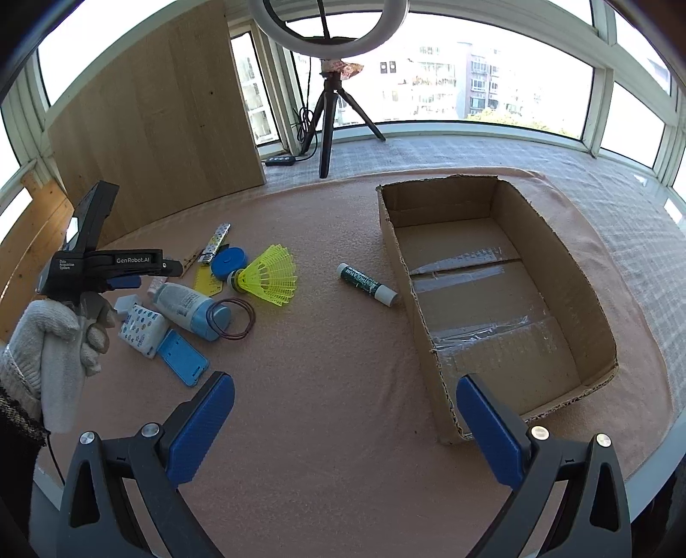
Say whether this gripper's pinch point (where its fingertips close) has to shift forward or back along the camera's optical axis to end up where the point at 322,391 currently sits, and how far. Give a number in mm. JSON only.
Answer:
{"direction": "forward", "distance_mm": 90}

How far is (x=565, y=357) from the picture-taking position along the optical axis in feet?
0.612

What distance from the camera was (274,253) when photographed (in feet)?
0.862

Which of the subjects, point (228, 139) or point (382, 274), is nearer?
point (382, 274)

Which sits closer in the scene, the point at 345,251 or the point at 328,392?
the point at 328,392

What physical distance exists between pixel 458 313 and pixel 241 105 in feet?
1.495

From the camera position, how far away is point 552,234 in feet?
0.669

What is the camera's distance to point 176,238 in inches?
15.75

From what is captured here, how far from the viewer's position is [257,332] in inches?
10.38

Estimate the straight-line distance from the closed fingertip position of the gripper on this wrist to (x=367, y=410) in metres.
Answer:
0.096

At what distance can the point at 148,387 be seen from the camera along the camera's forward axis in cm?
23.8

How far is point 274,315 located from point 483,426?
233mm

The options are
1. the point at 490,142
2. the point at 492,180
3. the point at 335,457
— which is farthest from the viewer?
the point at 490,142

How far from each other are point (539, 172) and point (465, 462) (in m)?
0.513

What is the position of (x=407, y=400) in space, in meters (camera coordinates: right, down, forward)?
(0.053, 0.085, 0.204)

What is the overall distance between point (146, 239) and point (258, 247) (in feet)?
1.026

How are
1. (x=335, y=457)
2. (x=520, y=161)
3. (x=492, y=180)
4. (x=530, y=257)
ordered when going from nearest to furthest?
(x=335, y=457) → (x=530, y=257) → (x=492, y=180) → (x=520, y=161)

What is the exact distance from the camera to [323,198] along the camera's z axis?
15.08 inches

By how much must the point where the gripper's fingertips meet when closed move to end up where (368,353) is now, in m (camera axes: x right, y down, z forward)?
(0.020, 0.013, 0.105)

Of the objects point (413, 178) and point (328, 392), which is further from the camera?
point (413, 178)

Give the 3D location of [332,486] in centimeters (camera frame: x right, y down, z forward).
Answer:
(-0.9, 14.8, 17.0)

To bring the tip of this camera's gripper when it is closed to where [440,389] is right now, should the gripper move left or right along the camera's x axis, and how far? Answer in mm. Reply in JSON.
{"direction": "right", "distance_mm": 60}

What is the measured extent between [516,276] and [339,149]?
1.412 feet

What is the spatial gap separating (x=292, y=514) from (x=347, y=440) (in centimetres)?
8.2

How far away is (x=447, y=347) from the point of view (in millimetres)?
220

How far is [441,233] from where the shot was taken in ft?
0.986

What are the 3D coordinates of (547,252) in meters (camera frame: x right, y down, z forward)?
(0.215, -0.048, 0.217)
